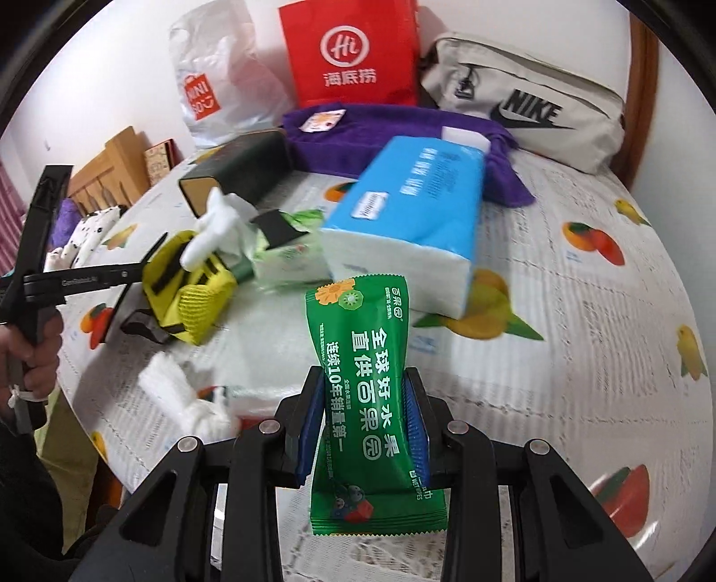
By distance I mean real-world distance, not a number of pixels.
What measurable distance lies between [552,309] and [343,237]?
155 mm

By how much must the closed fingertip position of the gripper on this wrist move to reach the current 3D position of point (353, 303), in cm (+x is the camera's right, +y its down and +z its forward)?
(-0.6, -3.7, 0.2)

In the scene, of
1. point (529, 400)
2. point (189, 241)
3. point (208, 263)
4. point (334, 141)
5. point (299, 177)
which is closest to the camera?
point (529, 400)

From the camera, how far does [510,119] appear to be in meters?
0.304

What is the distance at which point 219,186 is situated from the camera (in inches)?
8.69

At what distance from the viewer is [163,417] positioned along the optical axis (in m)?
0.141

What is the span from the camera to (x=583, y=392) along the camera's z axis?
0.413 ft

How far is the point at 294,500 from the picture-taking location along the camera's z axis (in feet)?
0.369

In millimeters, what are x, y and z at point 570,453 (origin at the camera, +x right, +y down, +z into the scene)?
(117, 85, 106)

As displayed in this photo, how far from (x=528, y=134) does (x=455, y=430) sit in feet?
1.452

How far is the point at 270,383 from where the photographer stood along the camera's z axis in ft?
0.505

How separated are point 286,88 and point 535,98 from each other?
455mm

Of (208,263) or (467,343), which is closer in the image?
(467,343)

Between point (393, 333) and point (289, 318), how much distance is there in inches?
3.47

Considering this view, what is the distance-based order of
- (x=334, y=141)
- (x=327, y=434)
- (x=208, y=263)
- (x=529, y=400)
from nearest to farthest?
(x=327, y=434) < (x=529, y=400) < (x=208, y=263) < (x=334, y=141)

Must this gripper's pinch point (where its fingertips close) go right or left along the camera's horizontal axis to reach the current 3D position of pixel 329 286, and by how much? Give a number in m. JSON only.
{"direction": "left", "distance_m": 0.019}

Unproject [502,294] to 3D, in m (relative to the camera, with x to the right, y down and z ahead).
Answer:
(0.098, -0.007, 0.178)

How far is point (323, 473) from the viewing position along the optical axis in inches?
3.70

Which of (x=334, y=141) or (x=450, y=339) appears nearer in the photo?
(x=450, y=339)

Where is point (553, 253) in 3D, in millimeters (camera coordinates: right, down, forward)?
(166, -45, 197)

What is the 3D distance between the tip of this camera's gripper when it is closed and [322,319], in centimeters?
3.6

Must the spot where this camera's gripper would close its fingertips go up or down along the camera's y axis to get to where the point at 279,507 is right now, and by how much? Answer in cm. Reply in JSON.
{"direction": "down", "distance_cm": 6.9}

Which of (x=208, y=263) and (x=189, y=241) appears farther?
(x=189, y=241)

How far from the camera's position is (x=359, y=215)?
151 millimetres

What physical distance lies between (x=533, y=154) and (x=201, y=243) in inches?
18.11

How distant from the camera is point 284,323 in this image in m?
0.178
